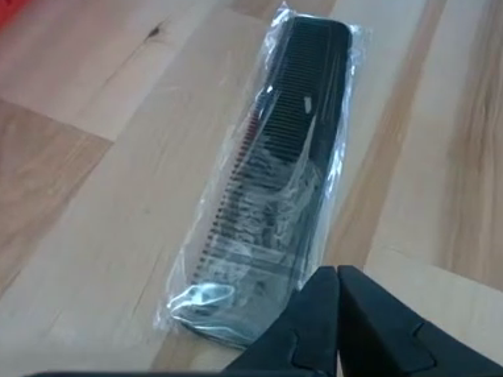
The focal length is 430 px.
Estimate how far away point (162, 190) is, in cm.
12.9
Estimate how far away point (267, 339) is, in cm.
6.7
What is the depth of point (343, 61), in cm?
16.1
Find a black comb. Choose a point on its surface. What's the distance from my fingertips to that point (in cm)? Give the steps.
Where the fingertips would meet: pixel (342, 285), depth ≈ 11.0 cm
Black comb: pixel (252, 270), depth ≈ 12.1 cm
Ahead = object depth - fingertip depth = 12.1 - 11.0 = 1.1 cm
Right of the fingertips ≈ -2.4 cm
Down from the fingertips ≈ -0.2 cm
Total distance = sqrt(ahead^2 + right^2 + down^2) = sqrt(1.1^2 + (-2.4)^2 + (-0.2)^2) = 2.6 cm
